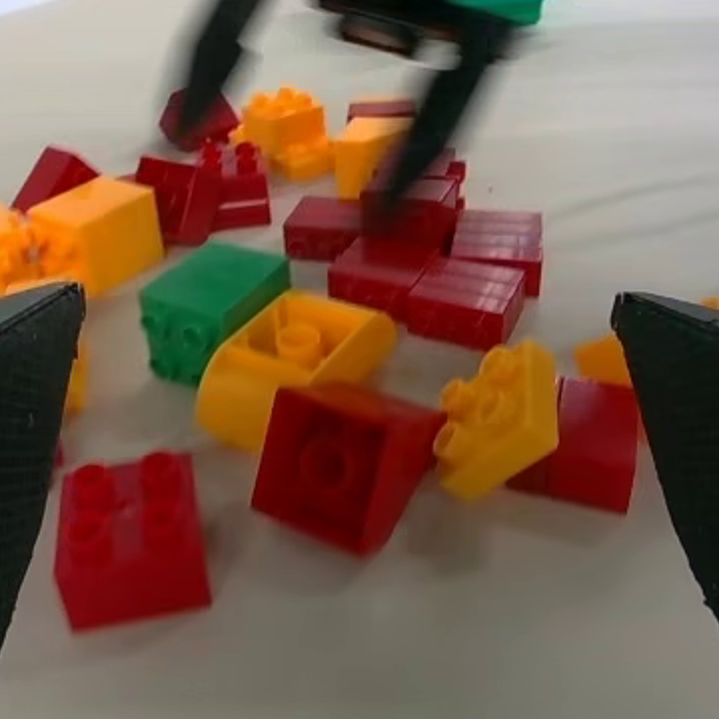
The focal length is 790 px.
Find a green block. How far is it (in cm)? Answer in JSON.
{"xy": [222, 284], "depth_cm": 25.1}
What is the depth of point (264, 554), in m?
0.187
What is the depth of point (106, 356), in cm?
26.2
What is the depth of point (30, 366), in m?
0.083
